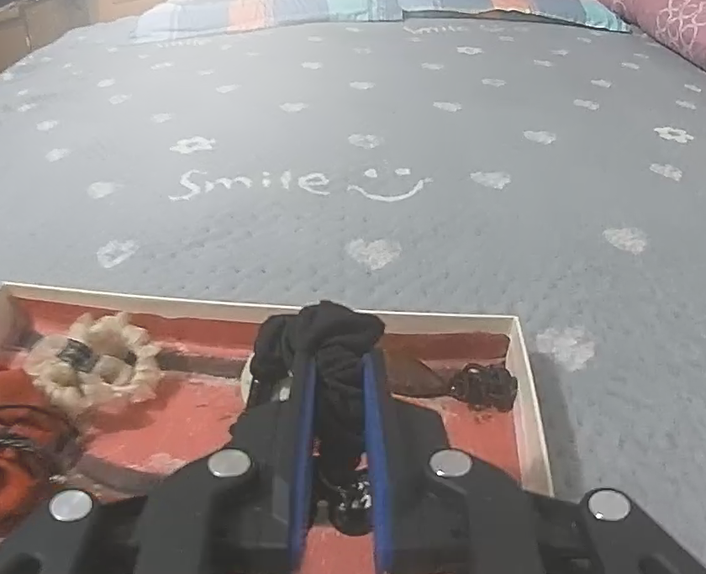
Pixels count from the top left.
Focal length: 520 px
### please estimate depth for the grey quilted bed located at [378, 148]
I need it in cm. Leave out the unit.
53.0

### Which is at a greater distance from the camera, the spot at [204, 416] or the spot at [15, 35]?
spot at [15, 35]

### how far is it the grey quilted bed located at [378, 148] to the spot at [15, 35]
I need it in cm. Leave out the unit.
144.0

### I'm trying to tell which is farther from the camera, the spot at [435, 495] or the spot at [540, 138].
spot at [540, 138]

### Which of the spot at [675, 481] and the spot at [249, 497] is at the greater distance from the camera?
spot at [675, 481]

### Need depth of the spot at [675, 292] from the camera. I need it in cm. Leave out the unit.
31.9

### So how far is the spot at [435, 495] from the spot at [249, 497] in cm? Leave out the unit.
3.0

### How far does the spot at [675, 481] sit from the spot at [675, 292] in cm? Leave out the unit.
15.9

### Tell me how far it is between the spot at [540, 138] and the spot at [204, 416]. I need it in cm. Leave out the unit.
46.7

